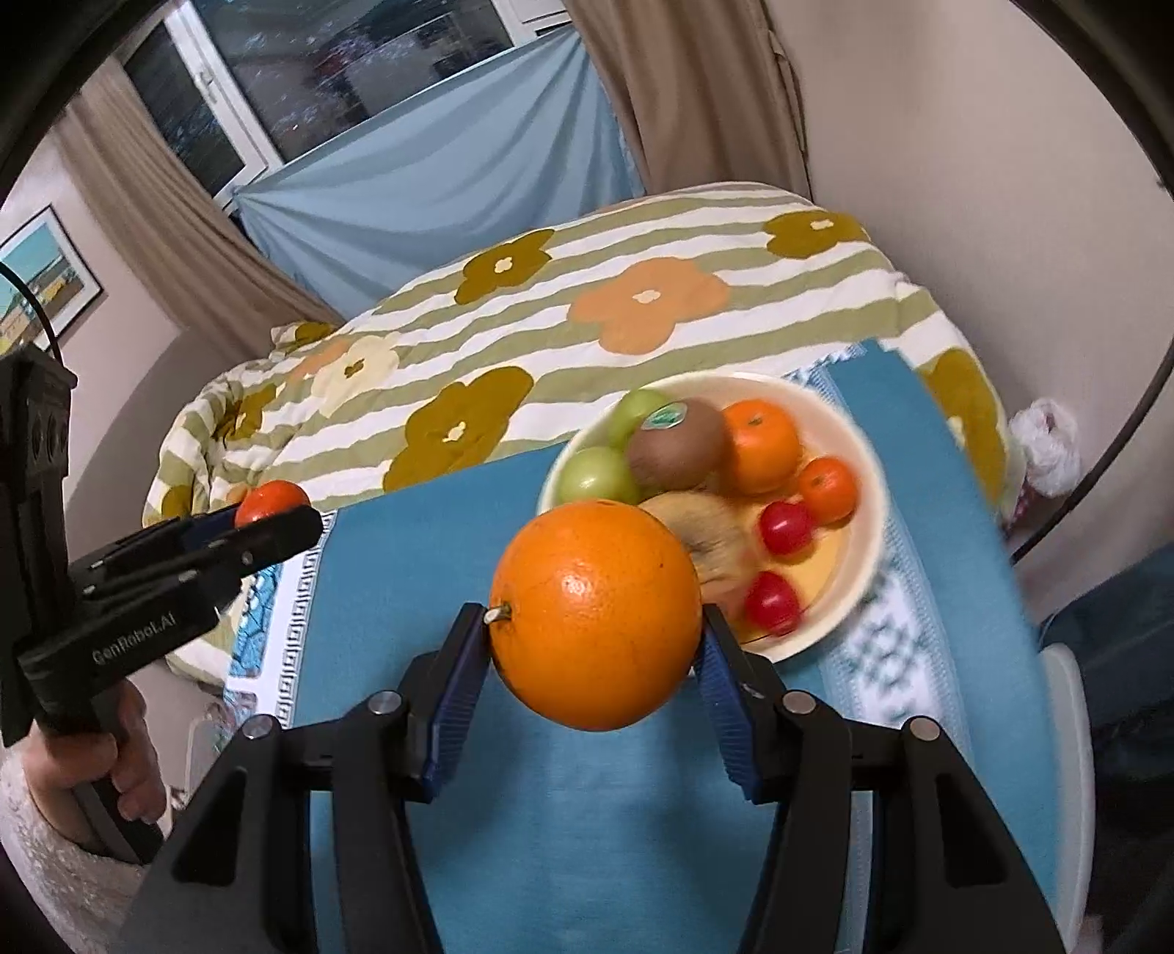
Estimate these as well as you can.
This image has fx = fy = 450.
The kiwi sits 21.2 cm from the camera.
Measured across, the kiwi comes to 5.3 cm.
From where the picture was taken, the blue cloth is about 18.5 cm away.
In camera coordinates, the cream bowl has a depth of 22.0 cm.
